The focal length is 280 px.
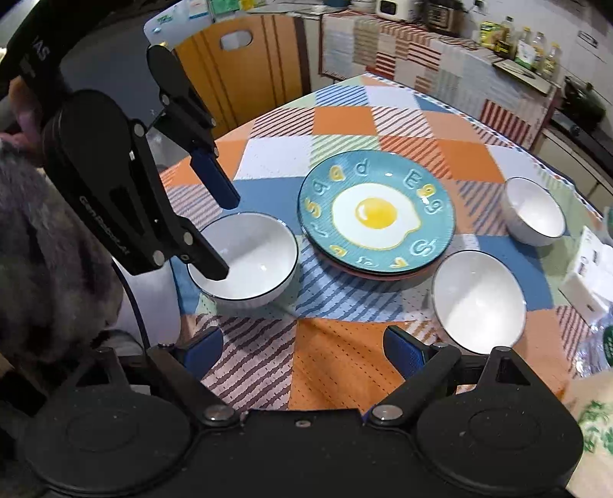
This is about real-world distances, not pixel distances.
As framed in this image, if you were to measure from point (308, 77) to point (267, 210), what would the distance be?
585 mm

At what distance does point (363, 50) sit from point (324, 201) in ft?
4.804

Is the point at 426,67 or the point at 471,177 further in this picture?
the point at 426,67

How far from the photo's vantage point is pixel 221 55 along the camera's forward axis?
567 millimetres

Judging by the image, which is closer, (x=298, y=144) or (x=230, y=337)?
(x=230, y=337)

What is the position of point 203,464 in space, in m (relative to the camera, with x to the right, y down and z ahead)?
(-0.018, 0.037, 0.042)

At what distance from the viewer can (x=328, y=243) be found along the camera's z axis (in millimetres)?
326

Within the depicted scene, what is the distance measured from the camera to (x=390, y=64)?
1.200m

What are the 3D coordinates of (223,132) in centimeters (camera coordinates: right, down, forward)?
(-21.7, -37.2, 71.0)

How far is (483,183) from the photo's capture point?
1.361 feet

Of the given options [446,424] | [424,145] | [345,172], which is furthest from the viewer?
[424,145]

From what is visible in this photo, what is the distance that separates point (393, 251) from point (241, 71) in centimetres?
64.7

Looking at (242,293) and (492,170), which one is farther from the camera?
(492,170)

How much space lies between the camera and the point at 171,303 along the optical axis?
0.310 metres

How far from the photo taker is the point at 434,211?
343 millimetres

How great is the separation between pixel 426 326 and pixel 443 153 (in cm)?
34.2

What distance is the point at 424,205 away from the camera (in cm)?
35.5

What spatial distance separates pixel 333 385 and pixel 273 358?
0.069 meters

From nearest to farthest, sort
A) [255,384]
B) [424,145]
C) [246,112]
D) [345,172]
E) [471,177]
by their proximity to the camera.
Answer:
[255,384] → [345,172] → [471,177] → [424,145] → [246,112]

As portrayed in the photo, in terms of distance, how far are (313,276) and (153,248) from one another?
0.242 meters

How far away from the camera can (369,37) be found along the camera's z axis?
115.4 centimetres

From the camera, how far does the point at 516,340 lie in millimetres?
229

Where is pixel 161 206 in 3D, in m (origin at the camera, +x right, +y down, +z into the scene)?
(-0.068, -0.029, 0.125)
